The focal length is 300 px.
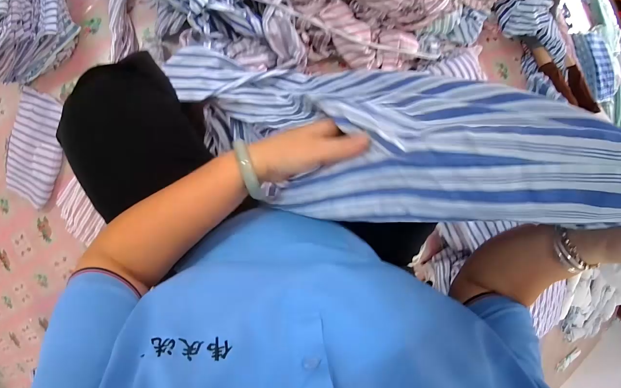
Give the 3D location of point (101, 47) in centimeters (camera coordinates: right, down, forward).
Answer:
(-55.4, -42.6, 59.8)

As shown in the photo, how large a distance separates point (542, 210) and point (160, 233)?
0.325m

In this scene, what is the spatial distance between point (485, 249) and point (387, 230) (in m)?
0.168

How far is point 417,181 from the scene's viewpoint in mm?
233

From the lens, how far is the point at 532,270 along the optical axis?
0.230 meters

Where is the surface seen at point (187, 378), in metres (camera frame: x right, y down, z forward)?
(-0.069, 0.107, 0.138)

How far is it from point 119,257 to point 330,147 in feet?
0.779

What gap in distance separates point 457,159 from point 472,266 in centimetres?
19.0

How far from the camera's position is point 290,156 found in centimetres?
29.2

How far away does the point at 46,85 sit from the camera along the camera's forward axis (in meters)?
0.561

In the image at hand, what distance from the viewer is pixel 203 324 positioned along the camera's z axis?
179 millimetres

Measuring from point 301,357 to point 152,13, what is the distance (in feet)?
2.730

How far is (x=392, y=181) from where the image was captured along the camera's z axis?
26.2 centimetres

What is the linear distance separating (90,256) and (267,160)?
20.6 centimetres

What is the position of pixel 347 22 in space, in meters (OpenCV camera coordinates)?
(0.098, -0.395, 0.603)

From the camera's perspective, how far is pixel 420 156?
225mm

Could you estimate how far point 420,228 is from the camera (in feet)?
1.467

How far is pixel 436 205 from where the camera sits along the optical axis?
0.226 metres
